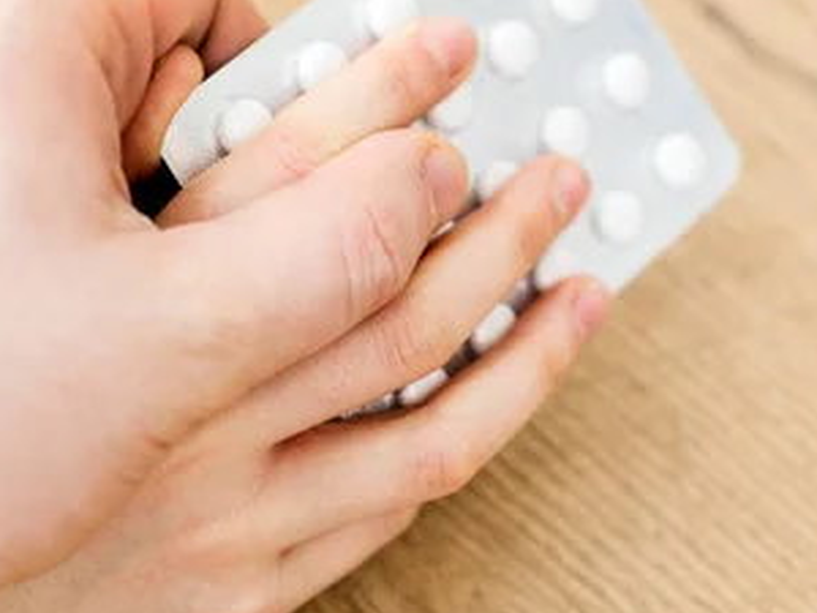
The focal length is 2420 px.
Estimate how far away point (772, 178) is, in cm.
42.6
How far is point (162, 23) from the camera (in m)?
0.41
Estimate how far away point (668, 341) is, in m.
0.42
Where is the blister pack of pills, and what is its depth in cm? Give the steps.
Location: (518, 80)
Endpoints: (311, 4), (736, 151)
Size in pixels = sqrt((736 - 311)^2 + (151 - 4)^2) = 450 px
True size: about 7.6 cm
Distance = focal length * true size / size in pixels = 2420 * 7.6 / 450 = 40.9 cm
